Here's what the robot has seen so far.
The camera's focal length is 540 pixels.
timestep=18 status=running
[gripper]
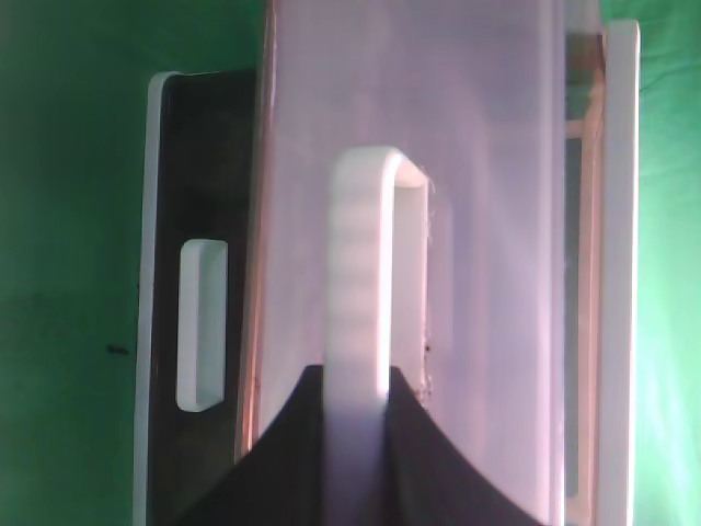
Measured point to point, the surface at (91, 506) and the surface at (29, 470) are 0.056 metres apart.
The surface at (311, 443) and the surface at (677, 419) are 0.474 metres apart.
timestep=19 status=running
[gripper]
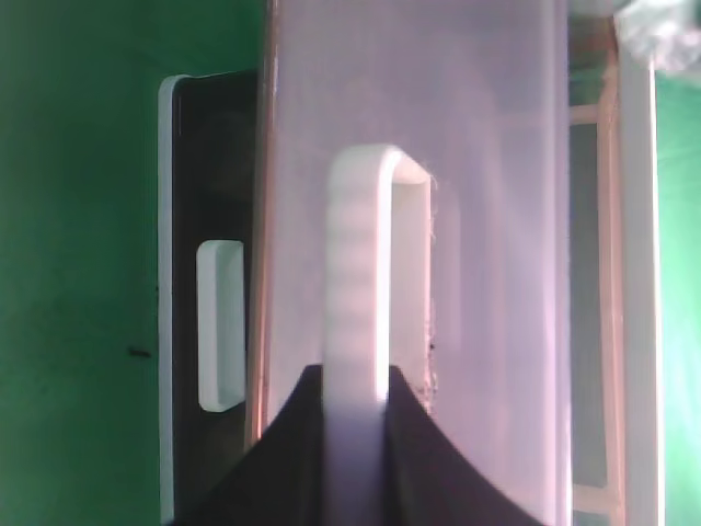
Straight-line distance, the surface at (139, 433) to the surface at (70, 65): 0.234 metres.
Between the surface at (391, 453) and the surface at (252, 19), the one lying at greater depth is the surface at (252, 19).
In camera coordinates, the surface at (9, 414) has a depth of 0.276 metres.
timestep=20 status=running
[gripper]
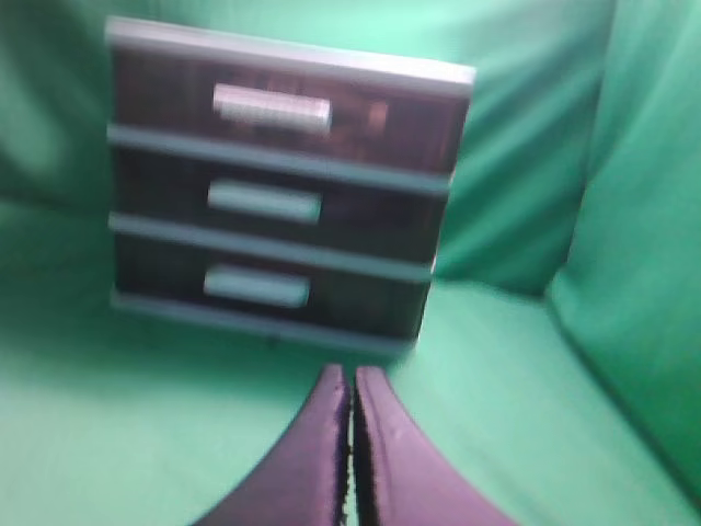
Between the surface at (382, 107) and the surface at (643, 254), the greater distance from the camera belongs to the surface at (643, 254).
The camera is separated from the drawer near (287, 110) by 0.477 metres.
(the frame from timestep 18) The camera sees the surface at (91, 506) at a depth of 0.333 metres.
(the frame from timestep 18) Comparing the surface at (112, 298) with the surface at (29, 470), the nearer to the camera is the surface at (29, 470).
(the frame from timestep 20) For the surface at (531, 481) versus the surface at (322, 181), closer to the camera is the surface at (531, 481).
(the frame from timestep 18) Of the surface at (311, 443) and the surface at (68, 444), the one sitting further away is the surface at (68, 444).
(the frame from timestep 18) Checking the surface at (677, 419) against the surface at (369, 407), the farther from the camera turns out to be the surface at (677, 419).
